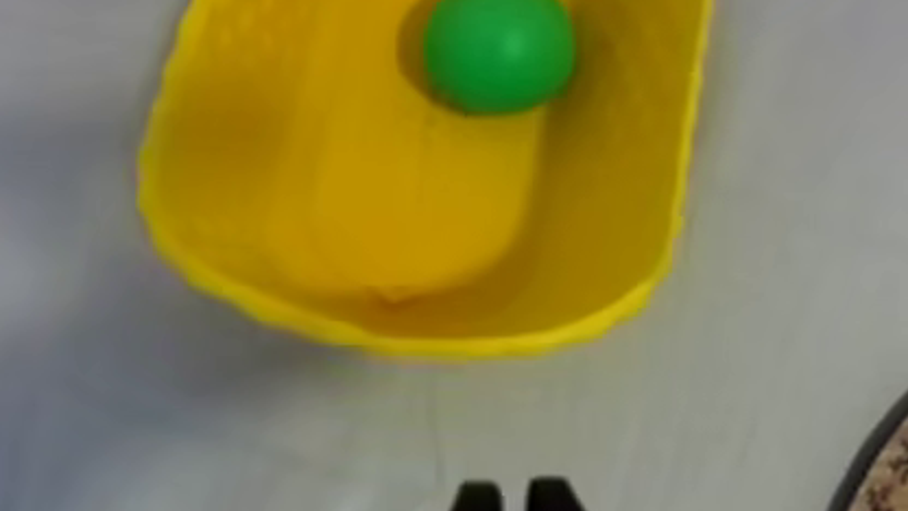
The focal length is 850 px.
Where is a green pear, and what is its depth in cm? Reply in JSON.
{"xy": [500, 40], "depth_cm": 34.3}
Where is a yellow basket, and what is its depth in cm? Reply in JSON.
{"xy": [625, 295], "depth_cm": 28.6}
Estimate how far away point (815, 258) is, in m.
0.420
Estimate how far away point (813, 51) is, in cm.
42.2
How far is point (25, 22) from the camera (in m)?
0.383
